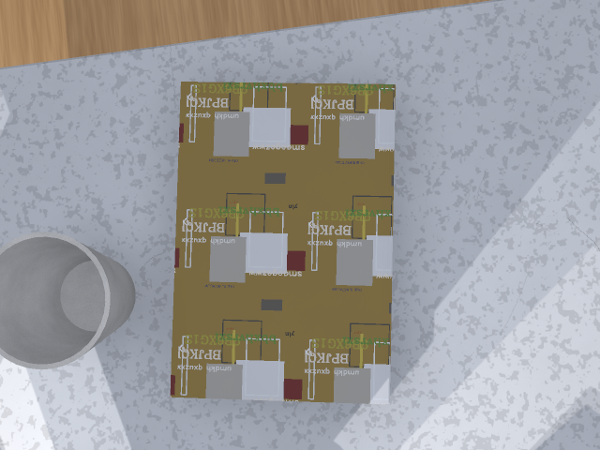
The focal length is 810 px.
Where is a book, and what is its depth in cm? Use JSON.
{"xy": [284, 242], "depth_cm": 55.0}
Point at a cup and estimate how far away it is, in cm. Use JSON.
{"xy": [58, 299], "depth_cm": 57.5}
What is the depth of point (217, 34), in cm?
122.6
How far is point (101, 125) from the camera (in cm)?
58.8
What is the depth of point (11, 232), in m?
0.587
